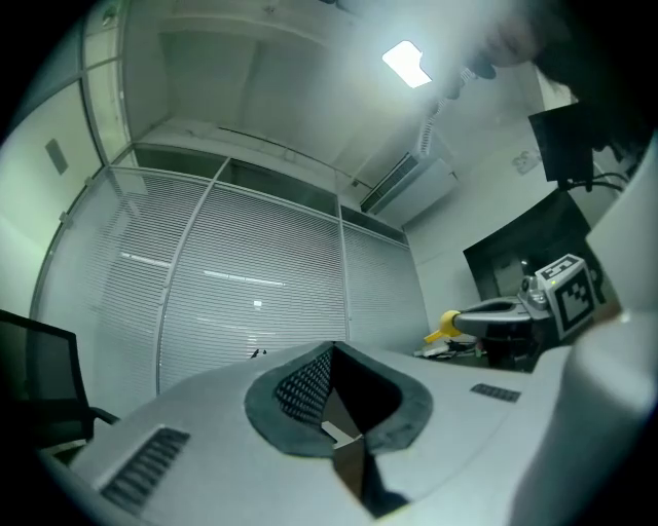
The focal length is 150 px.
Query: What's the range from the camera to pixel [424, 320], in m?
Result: 1.791 m
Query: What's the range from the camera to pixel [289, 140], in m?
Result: 1.771 m
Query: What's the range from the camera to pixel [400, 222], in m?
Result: 2.273 m
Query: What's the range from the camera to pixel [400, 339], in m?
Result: 1.456 m
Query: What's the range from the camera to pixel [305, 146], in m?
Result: 1.871 m
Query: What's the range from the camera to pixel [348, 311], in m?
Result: 1.274 m
